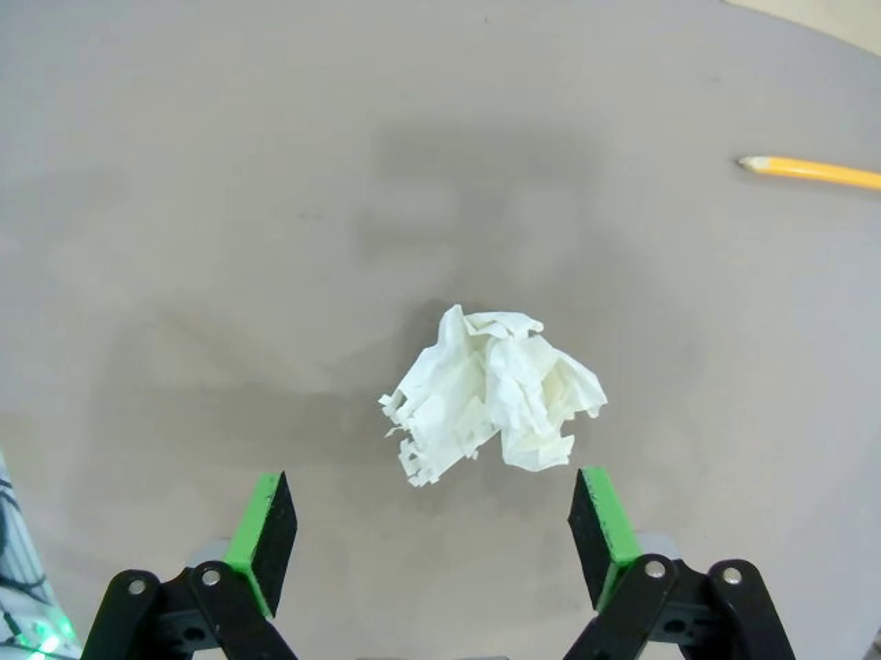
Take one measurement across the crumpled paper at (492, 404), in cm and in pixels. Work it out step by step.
Actual size ≈ 6.3 cm
Opposite edges: (433, 483), (543, 339)
Apparent size = √((543 - 433)² + (483 - 339)²) = 181 px
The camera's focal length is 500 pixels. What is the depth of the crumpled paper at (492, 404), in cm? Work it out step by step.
Depth = focal length · actual size / apparent size = 500 · 6.3 / 181 = 17.4 cm
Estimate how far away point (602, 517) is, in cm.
10.7
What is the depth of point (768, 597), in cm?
7.4
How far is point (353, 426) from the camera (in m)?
0.192
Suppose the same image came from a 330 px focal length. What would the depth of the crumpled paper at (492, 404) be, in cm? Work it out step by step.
Depth = focal length · actual size / apparent size = 330 · 6.3 / 181 = 11.5 cm
